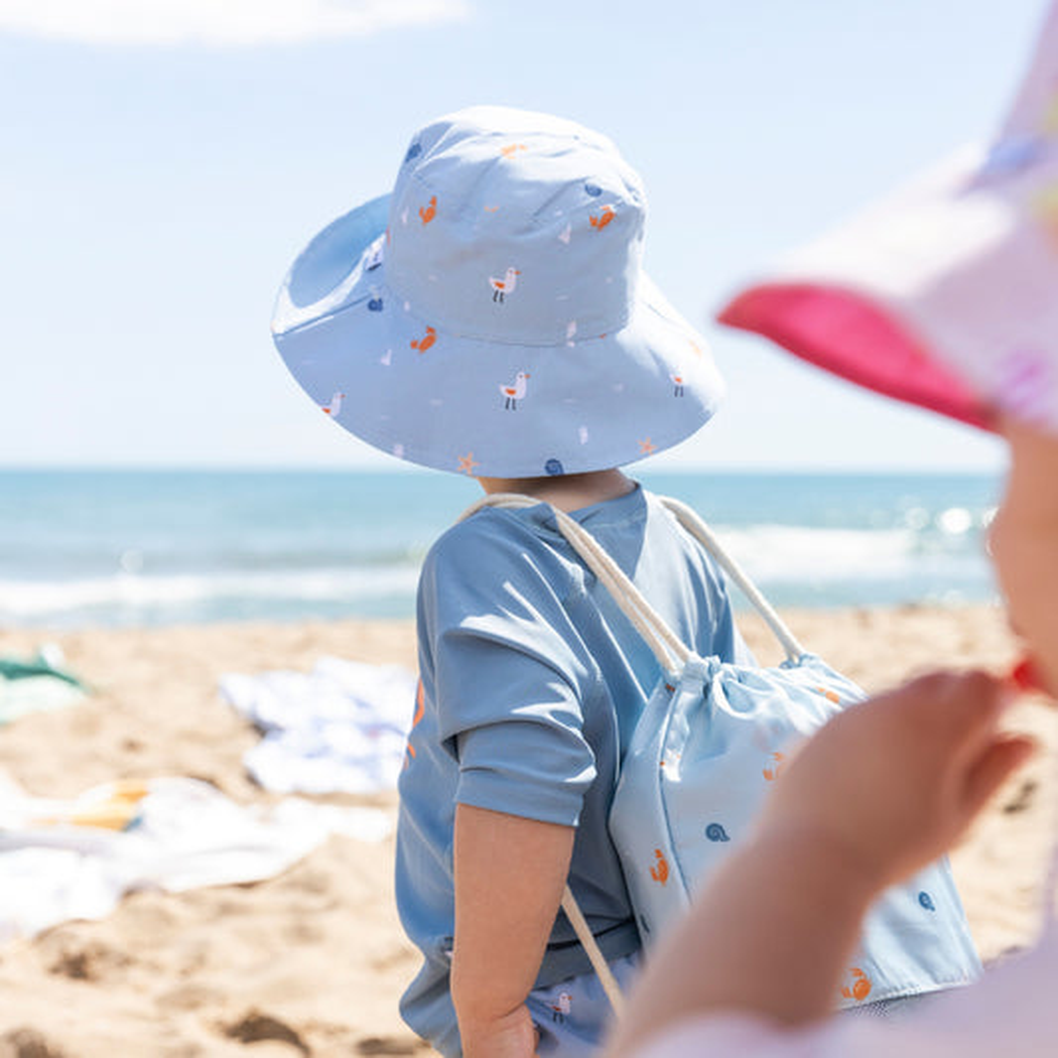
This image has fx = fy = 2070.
- I want to know how far the sun hat @ [499, 306] is from pixel [757, 683]. Round it.
- roughly 0.3 metres
- I want to know how far pixel [975, 268] is from pixel [415, 769]. Round it.
- roughly 0.7 metres
- I want to know how far pixel [433, 270] is from the light blue drawstring backpack @ [731, 781]. Round it.
- roughly 0.4 metres
- Find the distance between the sun hat @ [499, 306] and the camera. Round it.
- roughly 1.5 metres
- What's the camera's distance to the light blue drawstring backpack @ [731, 781]? Round it.
- roughly 1.3 metres
